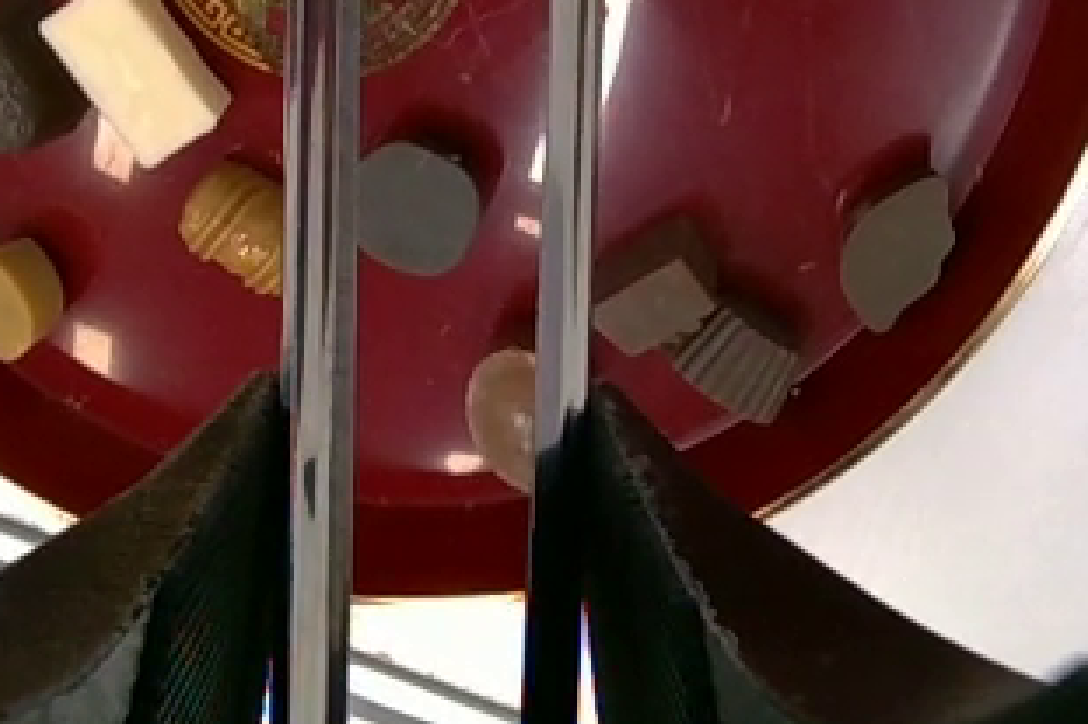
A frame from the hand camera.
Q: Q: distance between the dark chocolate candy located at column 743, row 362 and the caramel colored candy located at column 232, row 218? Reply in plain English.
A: A string stretched from the dark chocolate candy located at column 743, row 362 to the caramel colored candy located at column 232, row 218 would measure 10.8 centimetres.
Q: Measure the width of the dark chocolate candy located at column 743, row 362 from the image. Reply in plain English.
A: In reality, the dark chocolate candy located at column 743, row 362 is 2.2 centimetres wide.
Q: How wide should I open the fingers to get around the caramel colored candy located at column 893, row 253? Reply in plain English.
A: A gripper closing on the caramel colored candy located at column 893, row 253 needs an opening of about 2.6 centimetres.
